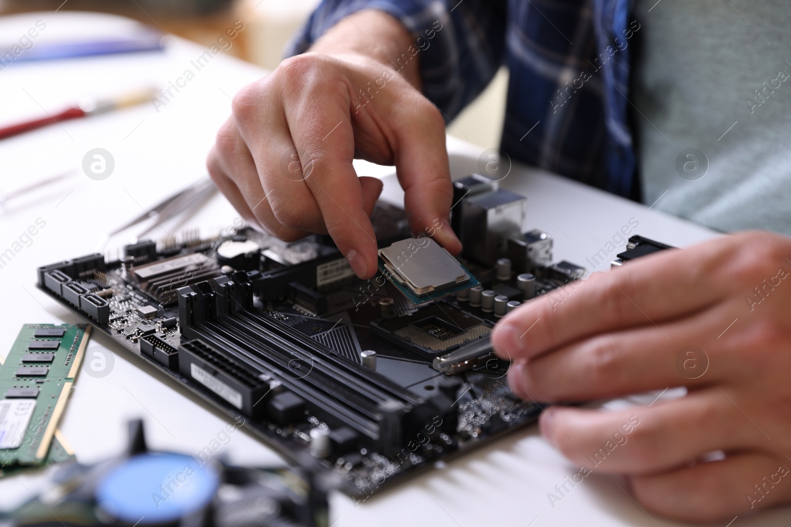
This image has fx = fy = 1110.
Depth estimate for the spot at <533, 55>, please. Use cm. 72.7 centimeters
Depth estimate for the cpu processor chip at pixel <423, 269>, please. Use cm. 49.0 centimeters
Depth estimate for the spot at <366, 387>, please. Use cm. 44.0 centimeters
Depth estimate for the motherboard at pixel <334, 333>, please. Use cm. 48.8 centimeters
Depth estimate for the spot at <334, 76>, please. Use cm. 55.6 centimeters
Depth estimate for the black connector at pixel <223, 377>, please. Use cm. 43.7 centimeters
